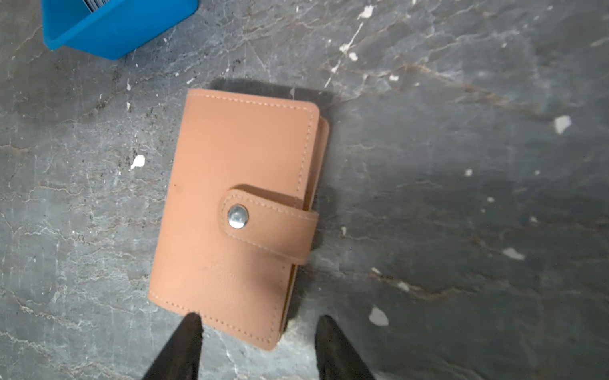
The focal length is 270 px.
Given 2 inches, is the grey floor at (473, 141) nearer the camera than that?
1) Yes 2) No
2)

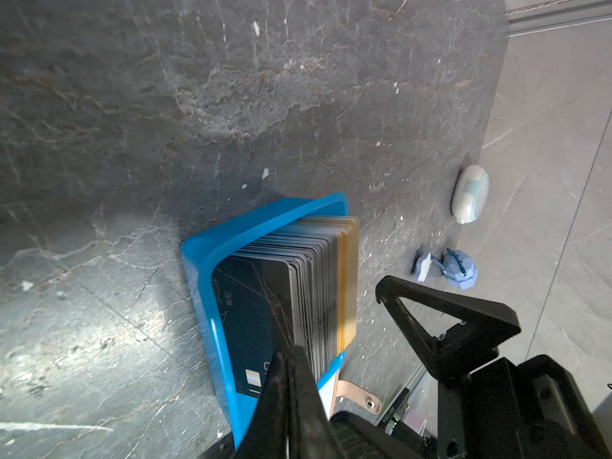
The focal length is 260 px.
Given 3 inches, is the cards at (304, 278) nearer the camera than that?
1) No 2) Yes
1)

